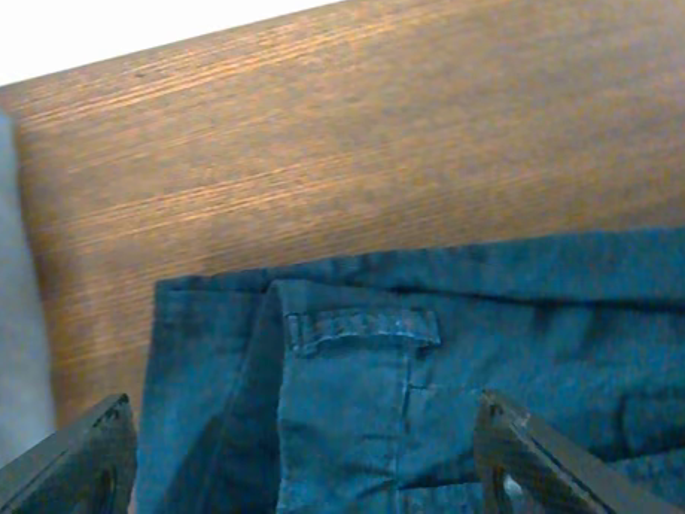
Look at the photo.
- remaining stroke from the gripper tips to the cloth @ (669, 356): 0.080 m
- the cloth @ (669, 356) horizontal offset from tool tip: right by 0.142 m
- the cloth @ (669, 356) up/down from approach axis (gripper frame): down by 0.049 m
